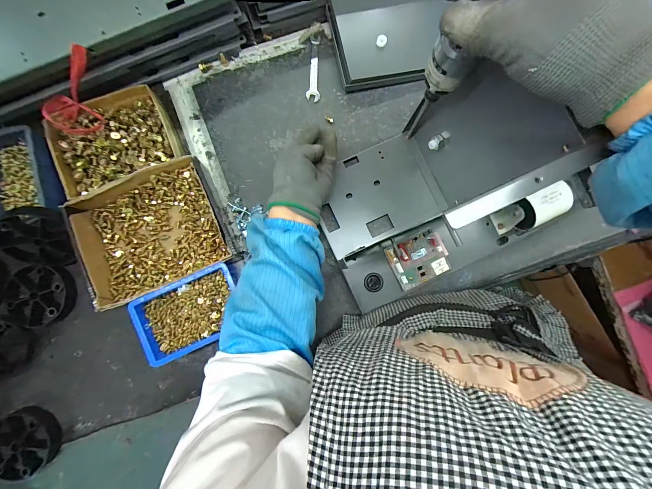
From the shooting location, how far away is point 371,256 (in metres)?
0.44

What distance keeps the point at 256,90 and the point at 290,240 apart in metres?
0.32

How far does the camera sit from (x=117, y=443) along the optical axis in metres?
0.43

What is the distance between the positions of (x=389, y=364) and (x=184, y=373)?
386 millimetres

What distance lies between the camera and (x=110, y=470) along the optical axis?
45.2 centimetres

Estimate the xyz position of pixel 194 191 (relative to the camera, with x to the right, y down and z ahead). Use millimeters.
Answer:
(-205, -82, 434)

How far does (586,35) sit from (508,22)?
0.137 feet

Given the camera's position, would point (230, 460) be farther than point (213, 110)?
No

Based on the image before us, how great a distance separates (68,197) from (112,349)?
23.6 cm

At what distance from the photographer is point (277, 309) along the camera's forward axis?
31.2 centimetres

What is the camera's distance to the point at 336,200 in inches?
17.49

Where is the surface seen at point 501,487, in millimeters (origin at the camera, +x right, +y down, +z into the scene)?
(73, 101, 115)

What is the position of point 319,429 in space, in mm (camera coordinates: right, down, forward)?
(-3, 100, 150)

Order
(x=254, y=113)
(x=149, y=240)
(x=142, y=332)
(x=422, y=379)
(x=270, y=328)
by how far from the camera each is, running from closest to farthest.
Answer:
(x=422, y=379), (x=270, y=328), (x=142, y=332), (x=149, y=240), (x=254, y=113)

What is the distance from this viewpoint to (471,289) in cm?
45.2

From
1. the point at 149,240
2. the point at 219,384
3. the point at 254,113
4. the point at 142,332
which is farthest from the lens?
the point at 254,113

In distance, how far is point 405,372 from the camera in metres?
0.18

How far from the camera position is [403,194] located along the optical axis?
0.45 metres

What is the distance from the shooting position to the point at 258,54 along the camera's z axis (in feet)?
1.60

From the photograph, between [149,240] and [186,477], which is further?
[149,240]

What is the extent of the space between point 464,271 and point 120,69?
63.8 cm

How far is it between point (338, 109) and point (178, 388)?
52.5 cm

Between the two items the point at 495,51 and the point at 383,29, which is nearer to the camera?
the point at 495,51
